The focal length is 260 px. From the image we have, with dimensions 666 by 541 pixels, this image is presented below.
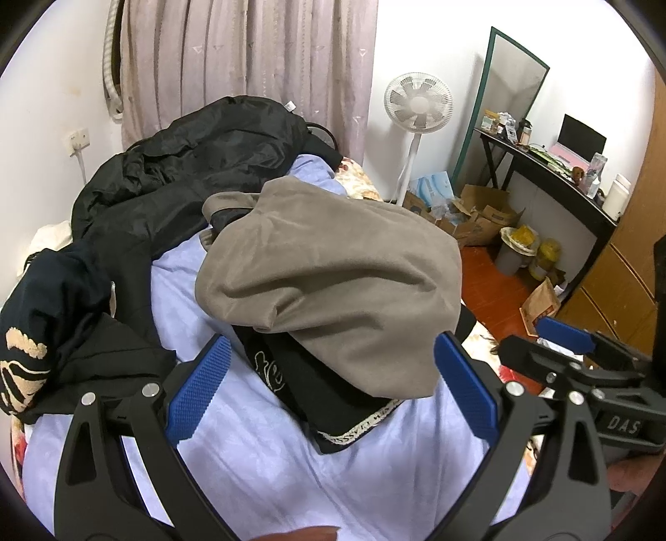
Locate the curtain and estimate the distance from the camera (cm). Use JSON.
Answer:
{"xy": [250, 63], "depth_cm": 76.4}

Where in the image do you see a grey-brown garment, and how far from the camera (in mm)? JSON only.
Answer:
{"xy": [333, 283], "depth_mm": 257}

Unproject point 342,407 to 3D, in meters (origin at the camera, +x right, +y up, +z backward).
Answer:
(0.012, -0.142, -0.237)

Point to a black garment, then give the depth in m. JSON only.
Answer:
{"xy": [333, 395], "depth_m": 0.241}

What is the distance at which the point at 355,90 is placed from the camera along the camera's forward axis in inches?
36.27

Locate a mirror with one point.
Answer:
(512, 92)

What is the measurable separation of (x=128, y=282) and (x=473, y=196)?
168.1 cm

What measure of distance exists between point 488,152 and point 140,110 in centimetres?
184.1

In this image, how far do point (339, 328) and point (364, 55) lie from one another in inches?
44.30

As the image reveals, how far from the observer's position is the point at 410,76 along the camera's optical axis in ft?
2.790

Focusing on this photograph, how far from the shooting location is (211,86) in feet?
2.497

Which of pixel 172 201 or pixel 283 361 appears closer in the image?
pixel 283 361

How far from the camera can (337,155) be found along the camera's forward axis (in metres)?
0.954

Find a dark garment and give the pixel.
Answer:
(46, 316)

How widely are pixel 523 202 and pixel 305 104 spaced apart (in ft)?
5.134

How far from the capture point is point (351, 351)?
23.9 centimetres

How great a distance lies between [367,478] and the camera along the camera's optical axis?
220 millimetres

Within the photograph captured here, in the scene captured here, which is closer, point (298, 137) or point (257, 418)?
point (257, 418)

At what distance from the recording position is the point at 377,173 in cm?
139.9

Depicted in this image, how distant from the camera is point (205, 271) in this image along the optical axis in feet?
0.796

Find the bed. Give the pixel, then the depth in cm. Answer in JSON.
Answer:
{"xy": [291, 479], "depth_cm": 21.3}

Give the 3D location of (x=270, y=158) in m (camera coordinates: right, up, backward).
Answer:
(-0.159, 0.293, -0.624)

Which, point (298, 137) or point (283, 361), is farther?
point (298, 137)
